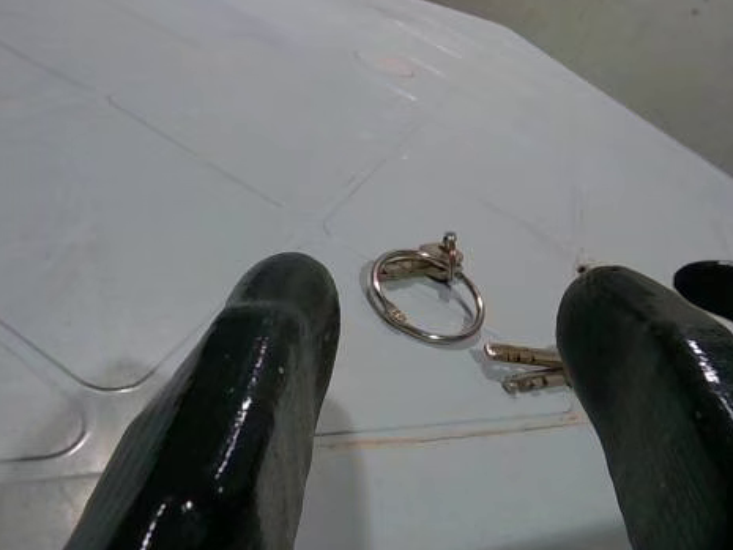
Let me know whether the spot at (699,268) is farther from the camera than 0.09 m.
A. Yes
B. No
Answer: A. Yes
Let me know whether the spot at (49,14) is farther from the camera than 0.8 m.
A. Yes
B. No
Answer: B. No
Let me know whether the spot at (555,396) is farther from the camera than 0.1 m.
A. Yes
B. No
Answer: A. Yes
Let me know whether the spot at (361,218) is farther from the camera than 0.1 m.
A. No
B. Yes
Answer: B. Yes
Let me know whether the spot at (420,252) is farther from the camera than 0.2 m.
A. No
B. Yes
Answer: B. Yes
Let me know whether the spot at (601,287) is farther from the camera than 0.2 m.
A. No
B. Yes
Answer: A. No
